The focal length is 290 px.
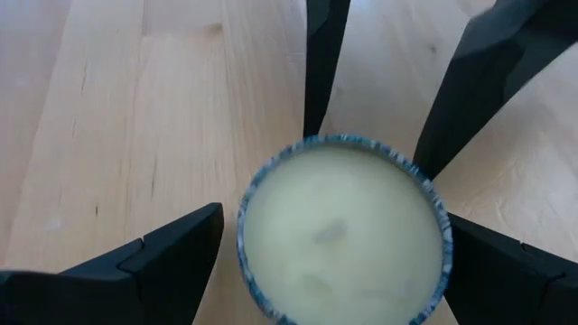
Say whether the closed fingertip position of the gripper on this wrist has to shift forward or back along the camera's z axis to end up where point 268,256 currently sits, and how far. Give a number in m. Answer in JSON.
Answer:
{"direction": "back", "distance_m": 0.031}

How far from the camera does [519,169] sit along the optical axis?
0.405ft

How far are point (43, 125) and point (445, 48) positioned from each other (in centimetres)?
21.0

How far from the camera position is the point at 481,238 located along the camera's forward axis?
7.5cm

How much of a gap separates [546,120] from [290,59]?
12.7cm

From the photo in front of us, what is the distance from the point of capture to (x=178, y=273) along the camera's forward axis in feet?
0.244

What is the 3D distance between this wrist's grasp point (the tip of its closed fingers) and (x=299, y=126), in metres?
0.046

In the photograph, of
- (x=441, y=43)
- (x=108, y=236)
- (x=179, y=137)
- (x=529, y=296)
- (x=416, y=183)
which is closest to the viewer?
(x=529, y=296)

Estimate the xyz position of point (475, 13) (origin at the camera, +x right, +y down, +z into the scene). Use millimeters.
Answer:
(108, -89, 169)

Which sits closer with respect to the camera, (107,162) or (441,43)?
(107,162)

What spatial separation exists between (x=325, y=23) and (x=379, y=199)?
5.6 centimetres

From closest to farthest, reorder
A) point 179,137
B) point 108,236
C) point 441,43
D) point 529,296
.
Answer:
point 529,296 < point 108,236 < point 179,137 < point 441,43

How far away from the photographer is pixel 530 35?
3.27 inches

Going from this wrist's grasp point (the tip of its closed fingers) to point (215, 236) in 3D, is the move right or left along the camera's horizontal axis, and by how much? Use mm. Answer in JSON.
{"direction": "left", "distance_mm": 36}

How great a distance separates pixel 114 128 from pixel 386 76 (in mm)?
137

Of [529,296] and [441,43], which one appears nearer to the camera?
[529,296]

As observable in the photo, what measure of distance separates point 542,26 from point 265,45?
0.395 ft

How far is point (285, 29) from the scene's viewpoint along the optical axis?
16.8 cm

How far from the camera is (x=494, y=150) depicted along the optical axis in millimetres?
128

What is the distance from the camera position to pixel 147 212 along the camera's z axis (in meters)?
0.120

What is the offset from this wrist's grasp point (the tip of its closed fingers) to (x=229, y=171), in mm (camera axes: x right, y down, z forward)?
(-37, -17, 17)

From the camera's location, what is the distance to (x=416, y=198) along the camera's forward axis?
0.082m

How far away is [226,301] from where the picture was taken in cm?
10.3

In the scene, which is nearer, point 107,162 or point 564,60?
point 107,162

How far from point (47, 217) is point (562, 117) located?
0.761ft

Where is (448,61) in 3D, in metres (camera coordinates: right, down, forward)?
(0.082, -0.055, 0.152)

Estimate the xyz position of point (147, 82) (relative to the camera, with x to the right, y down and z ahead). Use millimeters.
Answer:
(-75, -44, 152)
